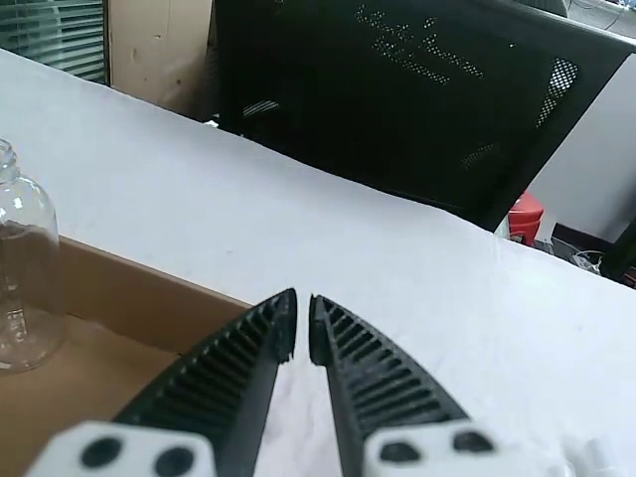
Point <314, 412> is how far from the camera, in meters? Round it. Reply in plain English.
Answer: It's about 0.24 metres away.
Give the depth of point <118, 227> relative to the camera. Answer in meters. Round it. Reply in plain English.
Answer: Around 0.31 metres.
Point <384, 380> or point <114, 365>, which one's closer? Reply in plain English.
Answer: The nearer one is point <384, 380>.
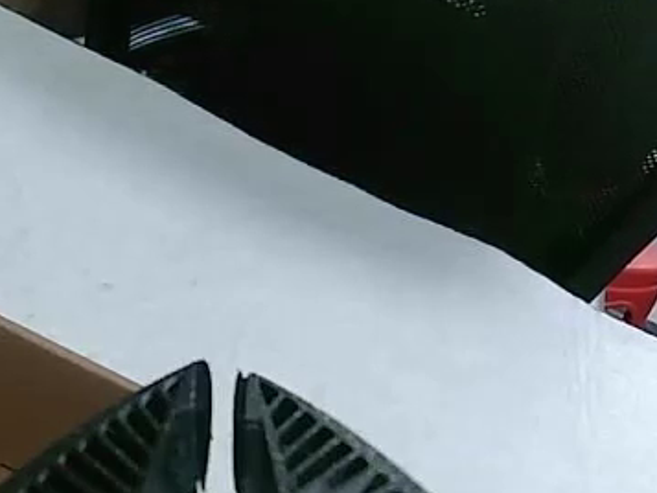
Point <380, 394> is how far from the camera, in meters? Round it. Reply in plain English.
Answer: It's about 0.32 metres away.
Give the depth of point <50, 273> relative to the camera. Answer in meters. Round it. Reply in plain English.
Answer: Around 0.30 metres.
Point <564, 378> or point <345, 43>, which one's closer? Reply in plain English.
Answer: The nearer one is point <564, 378>.
